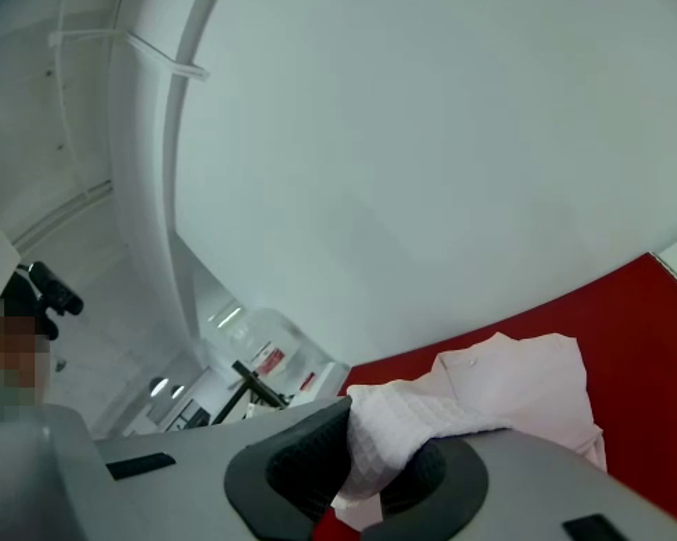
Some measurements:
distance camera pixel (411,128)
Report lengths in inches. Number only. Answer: 15.1
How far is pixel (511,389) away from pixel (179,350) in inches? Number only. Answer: 222.2
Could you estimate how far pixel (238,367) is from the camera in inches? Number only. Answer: 119.2
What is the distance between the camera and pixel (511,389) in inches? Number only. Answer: 11.9
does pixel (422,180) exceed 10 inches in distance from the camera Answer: yes
